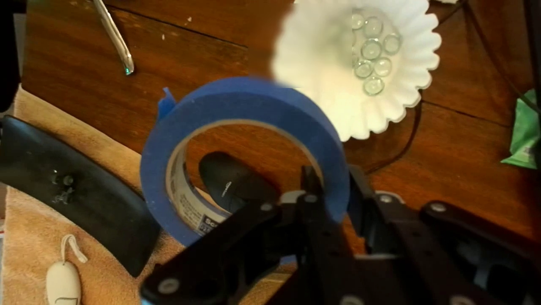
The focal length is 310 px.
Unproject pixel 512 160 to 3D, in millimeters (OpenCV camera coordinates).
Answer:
(240, 7, 310)

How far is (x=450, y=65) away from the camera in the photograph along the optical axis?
0.31 metres

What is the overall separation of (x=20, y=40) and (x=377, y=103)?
1.787 feet

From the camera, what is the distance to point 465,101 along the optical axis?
12.40 inches

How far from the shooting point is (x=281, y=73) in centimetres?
30.2

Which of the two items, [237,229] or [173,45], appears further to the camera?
[173,45]

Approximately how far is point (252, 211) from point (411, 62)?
24.1 centimetres

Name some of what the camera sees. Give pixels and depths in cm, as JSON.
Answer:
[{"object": "blue tape", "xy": [157, 178], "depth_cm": 15.1}, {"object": "mouse", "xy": [234, 180], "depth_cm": 36.7}, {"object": "table", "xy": [460, 180], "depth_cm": 32.9}]

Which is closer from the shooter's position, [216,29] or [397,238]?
[397,238]

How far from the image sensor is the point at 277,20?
0.34 m

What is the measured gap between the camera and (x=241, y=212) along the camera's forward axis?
0.383ft

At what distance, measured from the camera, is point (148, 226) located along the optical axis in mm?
399

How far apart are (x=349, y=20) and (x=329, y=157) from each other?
0.23 meters

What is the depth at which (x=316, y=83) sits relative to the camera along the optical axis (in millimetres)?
334

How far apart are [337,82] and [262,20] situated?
0.353 ft

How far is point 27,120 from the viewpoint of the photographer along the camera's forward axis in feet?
1.44

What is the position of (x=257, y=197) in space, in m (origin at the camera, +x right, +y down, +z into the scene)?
(-0.018, 0.051, 0.366)

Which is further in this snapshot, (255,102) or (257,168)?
(257,168)
